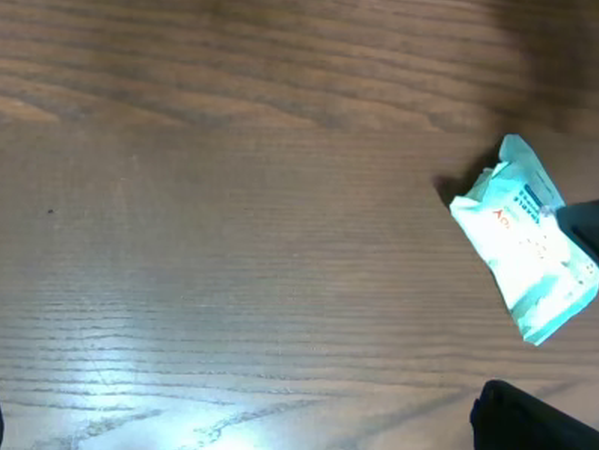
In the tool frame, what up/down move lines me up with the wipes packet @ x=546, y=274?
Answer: down by 99mm
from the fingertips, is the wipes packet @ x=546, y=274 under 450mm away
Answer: yes
